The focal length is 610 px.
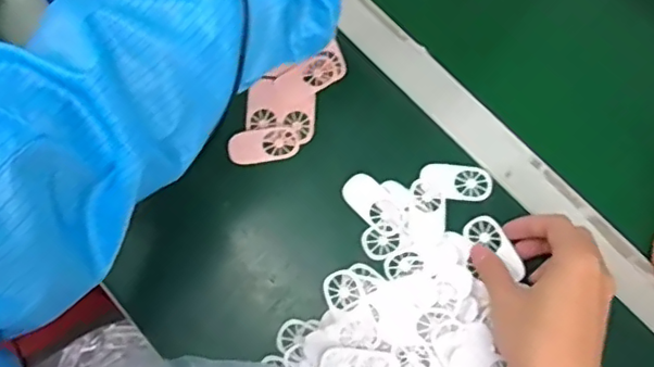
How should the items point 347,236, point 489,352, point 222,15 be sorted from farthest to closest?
1. point 347,236
2. point 489,352
3. point 222,15

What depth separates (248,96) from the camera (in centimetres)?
52.4

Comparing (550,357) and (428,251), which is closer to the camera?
(550,357)

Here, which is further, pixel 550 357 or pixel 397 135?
pixel 397 135

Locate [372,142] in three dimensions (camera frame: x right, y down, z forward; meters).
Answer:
(0.039, -0.035, 0.520)

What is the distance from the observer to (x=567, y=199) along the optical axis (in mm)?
500

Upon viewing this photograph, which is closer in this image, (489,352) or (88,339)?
(489,352)

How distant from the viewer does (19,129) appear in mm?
304

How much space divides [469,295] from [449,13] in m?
0.319

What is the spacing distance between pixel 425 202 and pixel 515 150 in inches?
3.69

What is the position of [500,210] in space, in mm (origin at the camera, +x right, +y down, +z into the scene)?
(142, 22, 498)

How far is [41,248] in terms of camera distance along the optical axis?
0.980 feet

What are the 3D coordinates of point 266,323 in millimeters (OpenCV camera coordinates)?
(-47, 110, 479)

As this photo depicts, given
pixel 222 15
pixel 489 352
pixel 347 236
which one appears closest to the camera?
pixel 222 15

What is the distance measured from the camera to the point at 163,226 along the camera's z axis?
1.669 ft

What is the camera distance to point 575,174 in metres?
0.617

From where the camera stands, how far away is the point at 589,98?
2.037ft

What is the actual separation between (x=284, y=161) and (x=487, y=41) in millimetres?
278

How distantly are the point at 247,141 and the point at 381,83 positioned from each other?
0.129m

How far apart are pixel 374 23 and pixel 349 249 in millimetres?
203

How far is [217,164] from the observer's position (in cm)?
51.2

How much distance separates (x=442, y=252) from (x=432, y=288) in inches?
1.18

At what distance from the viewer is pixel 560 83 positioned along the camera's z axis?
24.84 inches
